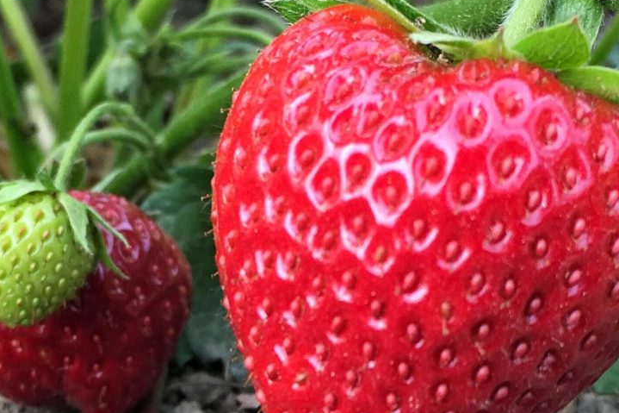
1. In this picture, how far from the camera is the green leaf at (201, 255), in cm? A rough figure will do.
Close to 21 centimetres.
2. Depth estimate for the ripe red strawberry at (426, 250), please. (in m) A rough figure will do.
Looks like 0.14 metres.
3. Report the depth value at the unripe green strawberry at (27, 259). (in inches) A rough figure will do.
Depth: 7 inches.
